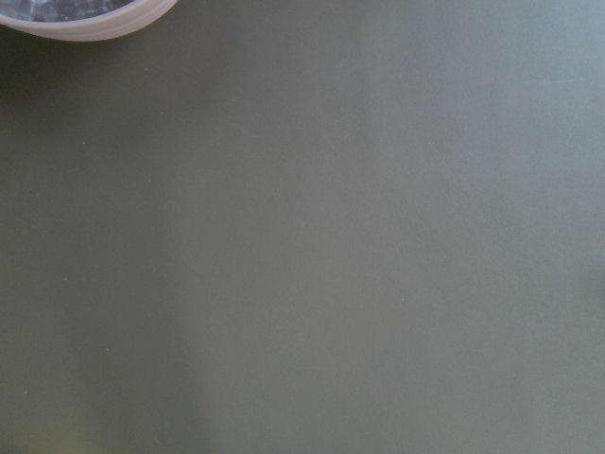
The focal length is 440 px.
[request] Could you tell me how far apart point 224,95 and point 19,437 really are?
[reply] ~31.5 cm
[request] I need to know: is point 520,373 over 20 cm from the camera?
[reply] yes
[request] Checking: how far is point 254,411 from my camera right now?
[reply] ~35.8 cm
